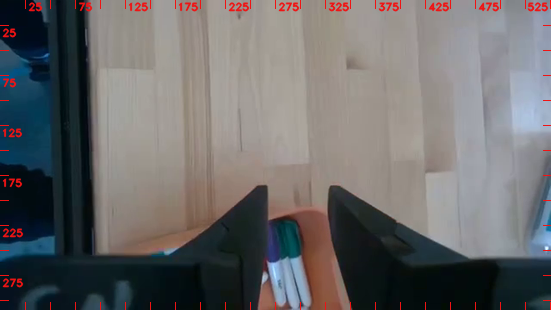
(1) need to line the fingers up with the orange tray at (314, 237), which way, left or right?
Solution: right
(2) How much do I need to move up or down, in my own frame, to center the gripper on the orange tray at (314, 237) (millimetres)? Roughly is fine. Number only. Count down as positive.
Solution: 99
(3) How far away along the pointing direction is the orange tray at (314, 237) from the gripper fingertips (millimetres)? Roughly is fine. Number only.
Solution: 110
